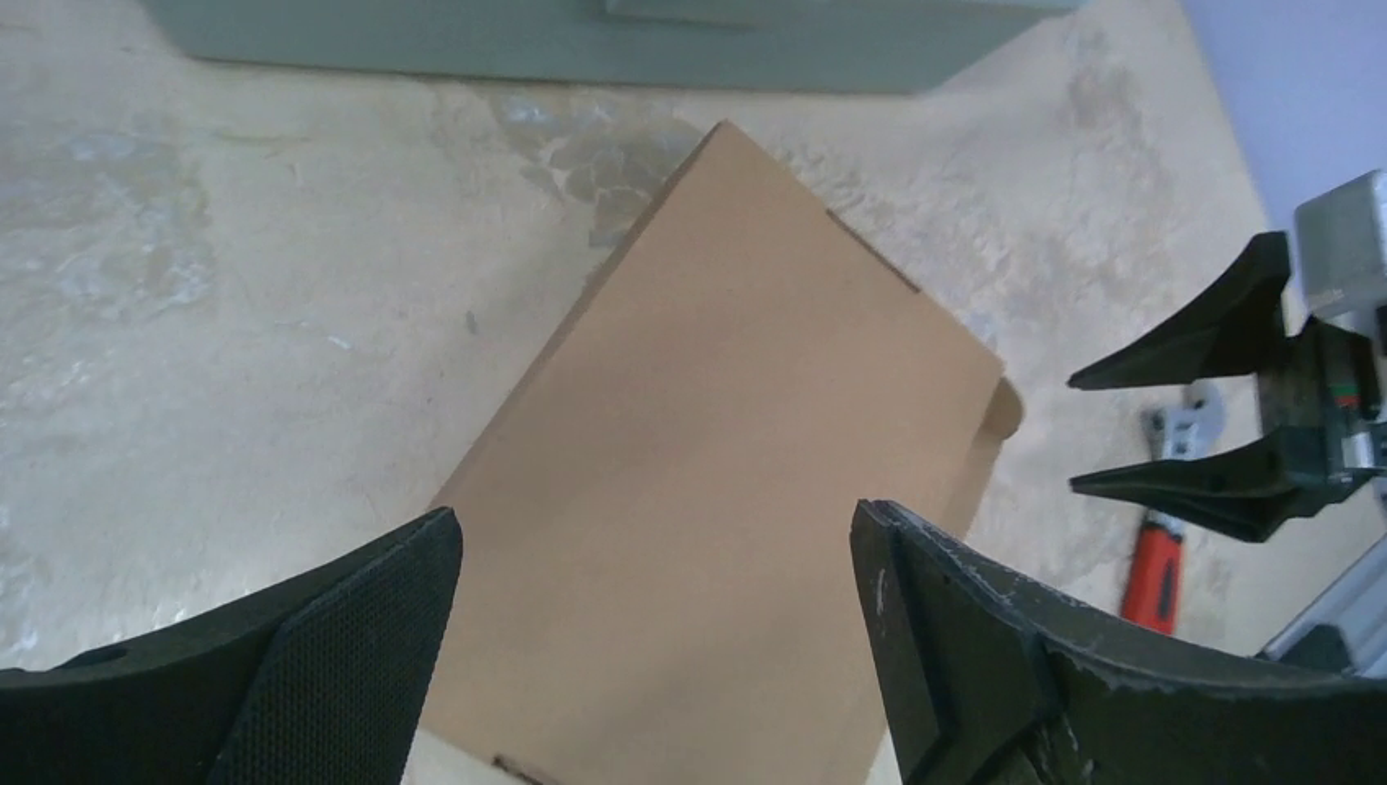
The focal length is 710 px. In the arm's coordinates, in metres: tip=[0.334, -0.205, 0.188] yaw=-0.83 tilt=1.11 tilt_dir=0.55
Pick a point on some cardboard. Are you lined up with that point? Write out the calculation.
Cardboard: pixel (758, 388)
Where the gripper would land if lowered vertically: (565, 533)
Error right in the picture ≈ 0.076 m
Error up in the picture ≈ 0.059 m
Picture right, in the arm's axes = (cos(yaw), sin(yaw)) = (cos(-0.83), sin(-0.83)) = (0.675, -0.738)
Picture up, in the arm's axes = (-sin(yaw), cos(yaw)) = (0.738, 0.675)
Move = error right × picture right + error up × picture up = 0.076 × (0.675, -0.738) + 0.059 × (0.738, 0.675) = (0.095, -0.016) m
Target = tip + move = (0.334, -0.205) + (0.095, -0.016) = (0.429, -0.221) m
Length of the move = √(0.095² + (-0.016)²) = 0.096 m
Lined up (within 0.02 m)? 0.096 ≥ 0.02, so no
